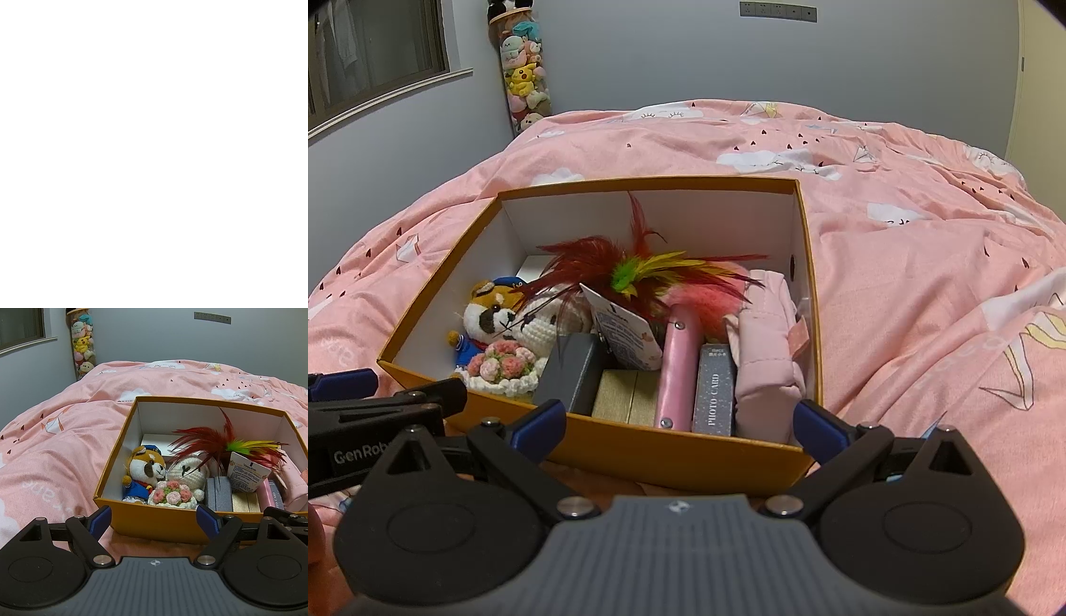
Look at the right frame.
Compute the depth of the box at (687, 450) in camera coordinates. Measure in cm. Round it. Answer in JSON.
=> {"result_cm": 16}
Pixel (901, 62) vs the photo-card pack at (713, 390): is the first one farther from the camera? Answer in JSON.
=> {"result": true}
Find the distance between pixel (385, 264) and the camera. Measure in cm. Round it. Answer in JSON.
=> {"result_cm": 40}
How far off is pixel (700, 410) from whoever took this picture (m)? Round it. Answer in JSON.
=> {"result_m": 0.20}
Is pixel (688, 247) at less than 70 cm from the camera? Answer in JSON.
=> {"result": true}
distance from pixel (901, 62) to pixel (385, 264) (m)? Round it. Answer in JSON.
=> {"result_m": 2.33}
